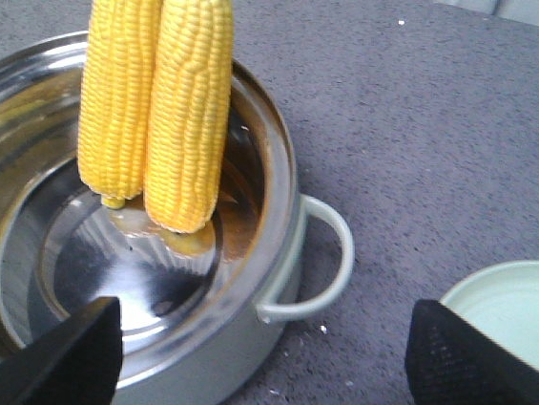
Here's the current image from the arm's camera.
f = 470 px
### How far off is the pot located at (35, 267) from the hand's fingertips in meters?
0.281 m

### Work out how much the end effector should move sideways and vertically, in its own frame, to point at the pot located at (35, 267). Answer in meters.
left by 0.168 m, down by 0.088 m

